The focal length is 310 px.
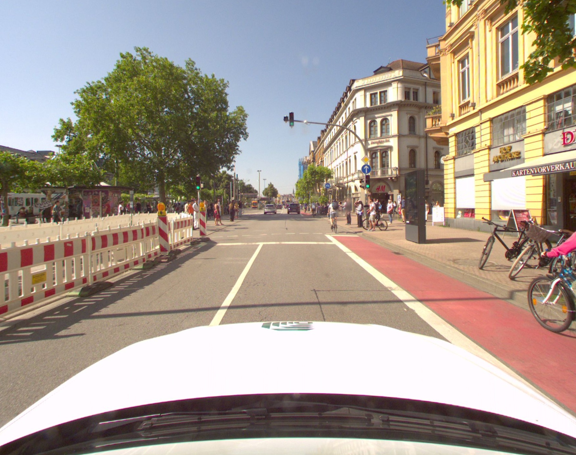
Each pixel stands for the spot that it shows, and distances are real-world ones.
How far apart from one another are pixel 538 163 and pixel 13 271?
1256 centimetres

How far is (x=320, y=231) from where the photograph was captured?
1634cm

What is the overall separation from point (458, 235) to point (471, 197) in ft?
13.1

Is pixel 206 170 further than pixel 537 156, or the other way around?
pixel 206 170

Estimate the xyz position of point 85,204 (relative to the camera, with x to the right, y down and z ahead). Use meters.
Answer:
(-15.80, -1.78, 24.03)

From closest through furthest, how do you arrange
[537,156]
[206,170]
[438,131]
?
[537,156] → [438,131] → [206,170]

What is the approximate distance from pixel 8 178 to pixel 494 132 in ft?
89.0

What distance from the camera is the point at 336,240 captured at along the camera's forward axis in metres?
12.6

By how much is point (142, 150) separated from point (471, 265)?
137 feet

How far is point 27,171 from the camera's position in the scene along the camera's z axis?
18619 mm

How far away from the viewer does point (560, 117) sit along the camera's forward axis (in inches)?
419

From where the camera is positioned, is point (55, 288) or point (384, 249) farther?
point (384, 249)

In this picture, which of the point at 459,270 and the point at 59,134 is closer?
the point at 459,270

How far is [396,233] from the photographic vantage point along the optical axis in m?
14.2

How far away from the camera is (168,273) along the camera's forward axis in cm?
716

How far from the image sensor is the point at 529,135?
11.7 metres

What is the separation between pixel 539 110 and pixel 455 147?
5760mm

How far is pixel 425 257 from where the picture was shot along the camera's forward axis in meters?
8.58

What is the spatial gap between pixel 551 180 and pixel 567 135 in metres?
1.59

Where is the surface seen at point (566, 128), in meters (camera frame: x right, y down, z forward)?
(9.13, -3.21, 10.22)

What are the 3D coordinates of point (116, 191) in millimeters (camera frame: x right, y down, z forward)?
(-14121, -2903, 25410)

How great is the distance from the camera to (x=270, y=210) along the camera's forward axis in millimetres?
44752

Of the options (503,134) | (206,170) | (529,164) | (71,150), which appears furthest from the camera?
(206,170)
